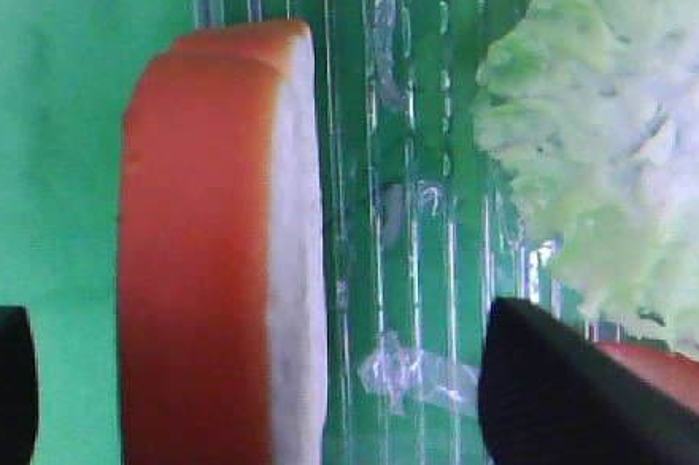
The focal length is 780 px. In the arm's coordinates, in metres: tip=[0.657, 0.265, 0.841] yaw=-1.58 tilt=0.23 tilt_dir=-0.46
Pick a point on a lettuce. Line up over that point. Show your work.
Lettuce: at (641, 108)
Spot straight below the gripper: (256, 358)
Gap right in the picture ≈ 0.100 m
Gap up in the picture ≈ 0.034 m
Picture right, in the arm's axes = (cos(yaw), sin(yaw)) = (cos(-1.58), sin(-1.58)) = (-0.009, -1.000)
Picture up, in the arm's axes = (-sin(yaw), cos(yaw)) = (1.000, -0.009)
Move = gap right · picture right + gap up · picture up = 0.100 · (-0.009, -1.000) + 0.034 · (1.000, -0.009) = (0.033, -0.100) m
Target = tip + move = (0.657, 0.265) + (0.033, -0.100) = (0.690, 0.165) m
Length of the move = √(0.033² + (-0.100)²) = 0.105 m
Lined up already (within 0.02 m)? 0.105 ≥ 0.02, so no
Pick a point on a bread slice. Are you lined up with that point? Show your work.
Bread slice: at (220, 283)
Spot straight below the gripper: (256, 358)
Gap right in the picture ≈ -0.008 m
Gap up in the picture ≈ 0.021 m
Picture right, in the arm's axes = (cos(yaw), sin(yaw)) = (cos(-1.58), sin(-1.58)) = (-0.009, -1.000)
Picture up, in the arm's axes = (-sin(yaw), cos(yaw)) = (1.000, -0.009)
Move = gap right · picture right + gap up · picture up = -0.008 · (-0.009, -1.000) + 0.021 · (1.000, -0.009) = (0.021, 0.008) m
Target = tip + move = (0.657, 0.265) + (0.021, 0.008) = (0.678, 0.273) m
Length of the move = √(0.021² + 0.008²) = 0.022 m
Lined up (within 0.02 m)? 0.022 ≥ 0.02, so no
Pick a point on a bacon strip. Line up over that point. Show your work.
Bacon strip: at (688, 386)
Spot straight below the gripper: (256, 358)
Gap right in the picture ≈ 0.125 m
Gap up in the picture ≈ -0.041 m
Picture right, in the arm's axes = (cos(yaw), sin(yaw)) = (cos(-1.58), sin(-1.58)) = (-0.009, -1.000)
Picture up, in the arm's axes = (-sin(yaw), cos(yaw)) = (1.000, -0.009)
Move = gap right · picture right + gap up · picture up = 0.125 · (-0.009, -1.000) + (-0.041) · (1.000, -0.009) = (-0.042, -0.125) m
Target = tip + move = (0.657, 0.265) + (-0.042, -0.125) = (0.615, 0.140) m
Length of the move = √((-0.042)² + (-0.125)²) = 0.132 m
Lined up already (within 0.02 m)? 0.132 ≥ 0.02, so no
